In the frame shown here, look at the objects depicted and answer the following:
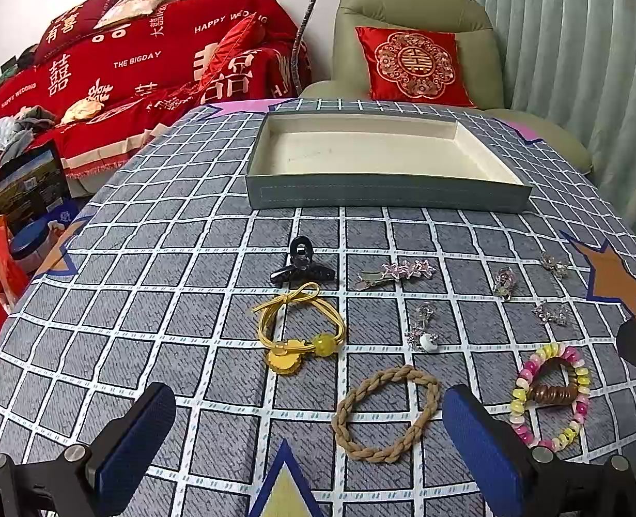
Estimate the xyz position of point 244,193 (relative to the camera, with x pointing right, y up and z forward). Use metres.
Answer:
(-0.074, 0.066, 0.312)

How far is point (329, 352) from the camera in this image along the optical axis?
17.4 centimetres

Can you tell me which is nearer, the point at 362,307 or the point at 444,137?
the point at 362,307

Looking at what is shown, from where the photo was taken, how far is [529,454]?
0.057 metres

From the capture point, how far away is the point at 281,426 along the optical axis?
146 mm

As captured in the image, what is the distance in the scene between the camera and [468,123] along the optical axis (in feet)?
1.775

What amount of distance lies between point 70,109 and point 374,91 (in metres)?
1.604

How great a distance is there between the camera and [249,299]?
210 millimetres

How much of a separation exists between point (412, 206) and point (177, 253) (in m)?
0.215

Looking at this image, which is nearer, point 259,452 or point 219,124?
point 259,452

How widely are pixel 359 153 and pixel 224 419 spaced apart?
0.330 metres

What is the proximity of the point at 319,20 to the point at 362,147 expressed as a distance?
60.37 inches

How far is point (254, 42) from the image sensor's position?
1072mm

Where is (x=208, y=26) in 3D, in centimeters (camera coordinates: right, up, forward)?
(-53.4, 121.1, 125.0)

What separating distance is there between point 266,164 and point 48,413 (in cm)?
32.3

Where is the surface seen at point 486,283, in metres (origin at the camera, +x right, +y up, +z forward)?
(0.130, -0.016, 0.222)

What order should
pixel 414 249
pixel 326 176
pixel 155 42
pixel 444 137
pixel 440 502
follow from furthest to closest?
pixel 155 42 > pixel 444 137 > pixel 326 176 > pixel 414 249 > pixel 440 502

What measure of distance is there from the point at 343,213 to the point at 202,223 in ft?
0.419

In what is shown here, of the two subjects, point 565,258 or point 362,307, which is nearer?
point 362,307

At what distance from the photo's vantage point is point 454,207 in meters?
0.294

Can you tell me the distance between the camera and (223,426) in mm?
144

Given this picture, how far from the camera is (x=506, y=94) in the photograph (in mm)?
1182

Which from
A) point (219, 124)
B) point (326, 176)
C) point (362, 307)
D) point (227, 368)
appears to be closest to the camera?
point (227, 368)
